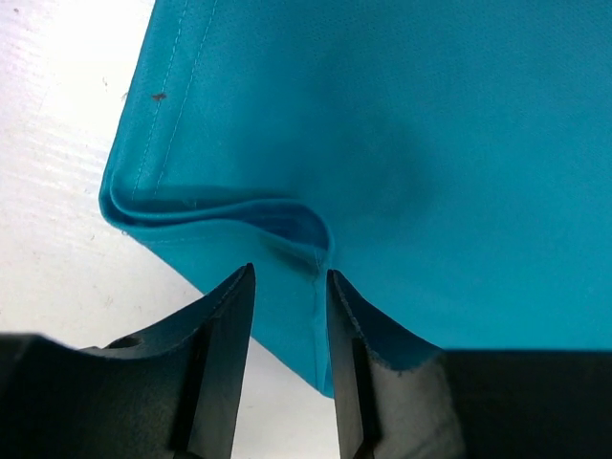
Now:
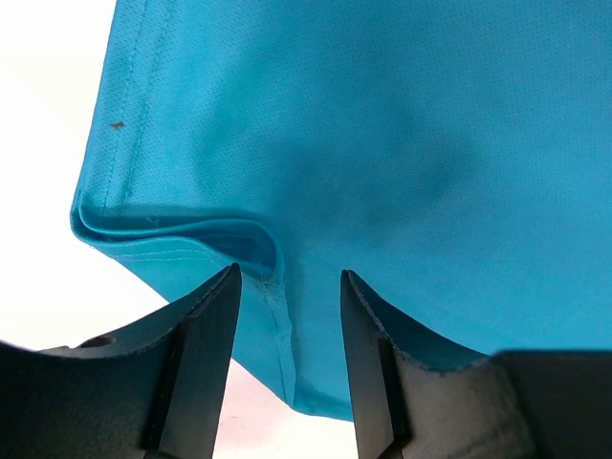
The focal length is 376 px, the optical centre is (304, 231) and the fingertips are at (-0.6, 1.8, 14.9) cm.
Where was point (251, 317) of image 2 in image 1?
[288, 303]
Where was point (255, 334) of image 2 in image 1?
[294, 320]
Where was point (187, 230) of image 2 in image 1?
[229, 213]
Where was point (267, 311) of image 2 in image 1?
[309, 296]
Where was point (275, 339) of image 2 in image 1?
[312, 324]
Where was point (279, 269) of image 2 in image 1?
[331, 250]
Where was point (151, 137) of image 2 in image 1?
[193, 110]
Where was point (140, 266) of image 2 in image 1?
[174, 253]
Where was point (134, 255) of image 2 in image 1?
[171, 241]
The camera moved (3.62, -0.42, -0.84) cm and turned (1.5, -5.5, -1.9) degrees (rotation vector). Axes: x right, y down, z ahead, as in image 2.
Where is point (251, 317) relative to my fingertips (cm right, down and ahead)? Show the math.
Same point in image 1: (288, 303)
Lens distortion: small
Without the rotation = (288, 303) rotated by (-1.5, 5.5, 1.9) degrees = (322, 313)
Disparity in x = 322 - 251 = 71 px
Pixels from centre = 322 - 304 = 18 px
Depth = (focal length × move right - pixels from centre × move ahead) / disparity = (376 × 3.62 - 18 × (-0.84)) / 71 = (1361.12 - (-15.12)) / 71 = 1376.24 / 71 = 19.4 cm
Right of the camera = (x - centre x) × depth / focal length = (251 - 304) × 19.4 / 376 = -2.7 cm
Down from the camera = (y - centre y) × depth / focal length = (317 - 231) × 19.4 / 376 = 4.4 cm
Offset = (right, down, depth) - fingertips = (-2.7, 4.4, 19.4) - (-0.6, 1.8, 14.9) = (-2.1, 2.6, 4.5) cm
If I closed now, would that point be between the fingertips? no
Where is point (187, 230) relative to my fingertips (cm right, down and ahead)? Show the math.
Same point in image 1: (229, 213)
Lens distortion: small
Without the rotation = (229, 213) rotated by (-1.5, 5.5, 1.9) degrees = (266, 221)
Disparity in x = 266 - 187 = 79 px
Pixels from centre = 266 - 304 = -38 px
Depth = (focal length × move right - pixels from centre × move ahead) / disparity = (376 × 3.62 - (-38) × (-0.84)) / 79 = (1361.12 - 31.92) / 79 = 1329.2 / 79 = 16.8 cm
Right of the camera = (x - centre x) × depth / focal length = (187 - 304) × 16.8 / 376 = -5.2 cm
Down from the camera = (y - centre y) × depth / focal length = (230 - 231) × 16.8 / 376 = 0.0 cm
Offset = (right, down, depth) - fingertips = (-5.2, 0.0, 16.8) - (-0.6, 1.8, 14.9) = (-4.6, -1.8, 1.9) cm
If I closed now, would that point be between the fingertips? no
